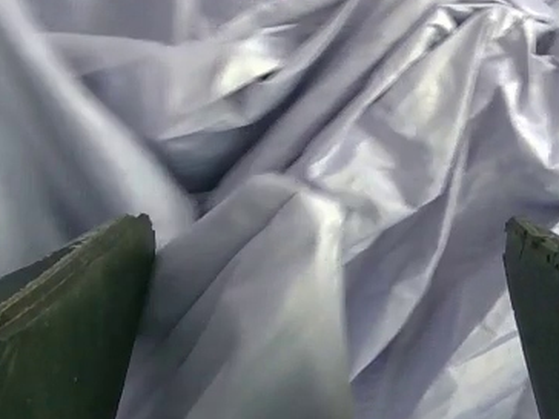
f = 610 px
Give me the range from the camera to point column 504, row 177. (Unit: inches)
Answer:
6.6 inches.
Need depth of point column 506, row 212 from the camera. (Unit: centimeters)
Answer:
17.1 centimeters.
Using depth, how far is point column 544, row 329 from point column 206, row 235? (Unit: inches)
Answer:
3.0 inches.
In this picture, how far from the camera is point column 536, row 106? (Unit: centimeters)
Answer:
16.2 centimeters.
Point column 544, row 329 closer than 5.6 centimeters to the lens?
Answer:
Nope.
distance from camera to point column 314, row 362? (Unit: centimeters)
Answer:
13.6 centimeters.
